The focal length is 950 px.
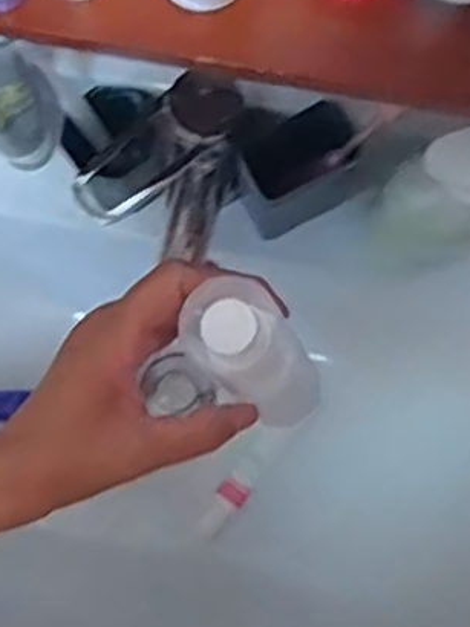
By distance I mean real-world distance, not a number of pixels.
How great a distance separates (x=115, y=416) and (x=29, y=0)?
0.579ft

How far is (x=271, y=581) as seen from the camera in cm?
71.9

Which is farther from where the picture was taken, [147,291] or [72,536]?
[72,536]

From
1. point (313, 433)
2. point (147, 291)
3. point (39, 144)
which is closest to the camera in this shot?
point (147, 291)

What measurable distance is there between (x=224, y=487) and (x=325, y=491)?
78 millimetres

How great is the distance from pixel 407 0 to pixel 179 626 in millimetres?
502

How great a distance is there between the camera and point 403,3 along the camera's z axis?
0.398 meters

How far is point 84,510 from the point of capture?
2.443 ft

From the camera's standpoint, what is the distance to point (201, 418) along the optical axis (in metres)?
0.406

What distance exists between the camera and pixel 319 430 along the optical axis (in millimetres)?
726

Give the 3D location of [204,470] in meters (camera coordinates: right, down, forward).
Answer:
(-0.024, 0.120, 0.745)

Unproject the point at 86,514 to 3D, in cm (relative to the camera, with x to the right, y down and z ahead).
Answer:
(-11.4, 15.3, 74.2)

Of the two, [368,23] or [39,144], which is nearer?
[368,23]

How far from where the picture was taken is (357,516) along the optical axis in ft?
2.329

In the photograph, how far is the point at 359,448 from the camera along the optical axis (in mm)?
716

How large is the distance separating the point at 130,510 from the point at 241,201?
256 mm

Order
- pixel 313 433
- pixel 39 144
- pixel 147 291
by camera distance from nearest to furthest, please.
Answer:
pixel 147 291 < pixel 39 144 < pixel 313 433

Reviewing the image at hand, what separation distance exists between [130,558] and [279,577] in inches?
4.47

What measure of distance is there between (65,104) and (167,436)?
0.256m

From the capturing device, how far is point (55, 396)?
394 millimetres

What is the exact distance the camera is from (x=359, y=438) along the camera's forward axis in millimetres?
717

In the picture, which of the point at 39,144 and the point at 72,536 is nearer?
the point at 39,144

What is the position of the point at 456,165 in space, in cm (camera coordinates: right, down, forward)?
(11.1, -7.4, 46.9)
